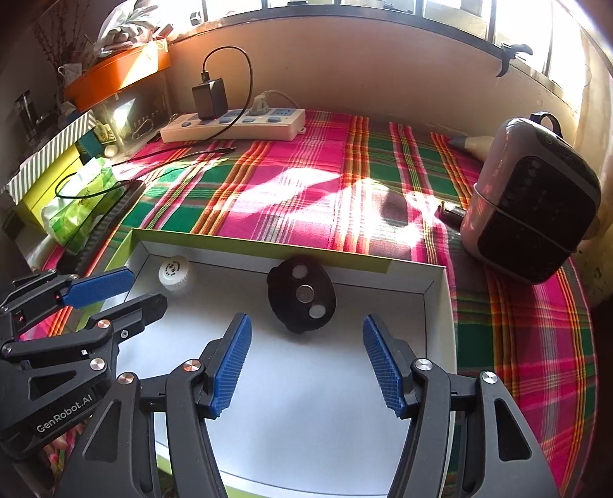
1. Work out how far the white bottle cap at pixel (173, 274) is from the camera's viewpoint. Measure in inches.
6.0 in.
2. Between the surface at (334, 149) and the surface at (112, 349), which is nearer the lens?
The surface at (112, 349).
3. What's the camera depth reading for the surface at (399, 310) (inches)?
6.0 in.
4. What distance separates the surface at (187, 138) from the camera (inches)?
13.2 in.
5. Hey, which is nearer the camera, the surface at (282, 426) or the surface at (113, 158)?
The surface at (282, 426).
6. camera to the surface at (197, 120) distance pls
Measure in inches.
13.3 in.
